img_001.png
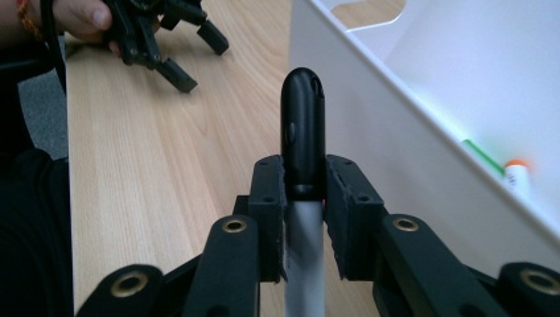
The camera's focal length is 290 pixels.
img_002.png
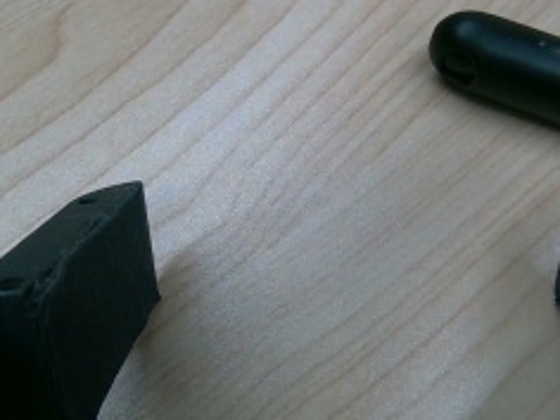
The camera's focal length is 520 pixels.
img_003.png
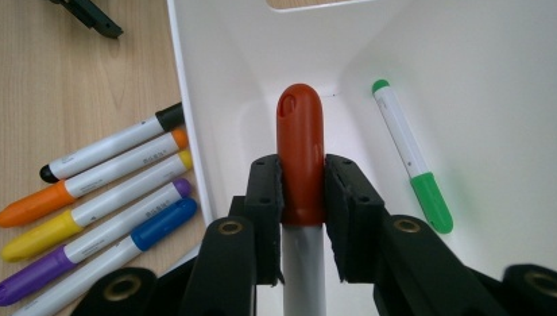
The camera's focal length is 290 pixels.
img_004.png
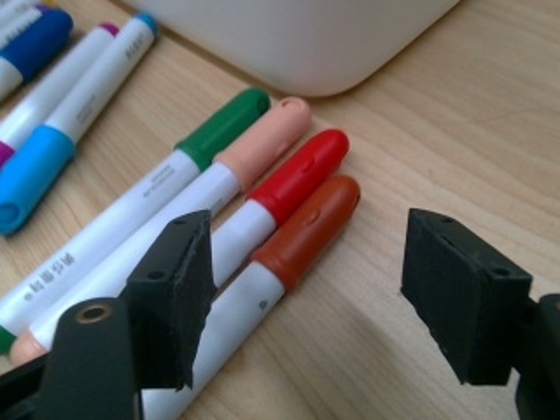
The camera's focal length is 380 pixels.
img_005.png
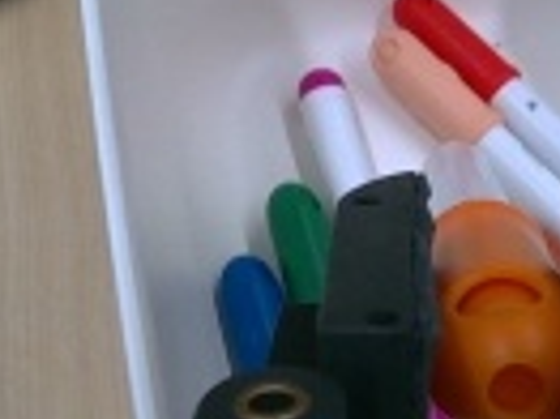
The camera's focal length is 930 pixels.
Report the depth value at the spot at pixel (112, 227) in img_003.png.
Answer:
The camera is 197 millimeters from the spot at pixel (112, 227) in img_003.png.
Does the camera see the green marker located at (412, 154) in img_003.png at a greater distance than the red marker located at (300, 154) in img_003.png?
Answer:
yep
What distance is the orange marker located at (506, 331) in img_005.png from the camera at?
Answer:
85 millimeters or so.
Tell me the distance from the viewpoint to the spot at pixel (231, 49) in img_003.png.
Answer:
Maybe 188 millimeters.
